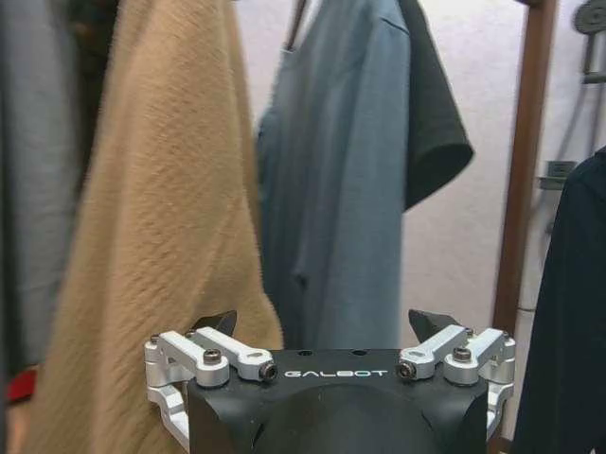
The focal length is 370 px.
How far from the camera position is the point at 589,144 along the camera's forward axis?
0.984 m

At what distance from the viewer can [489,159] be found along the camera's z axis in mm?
1041
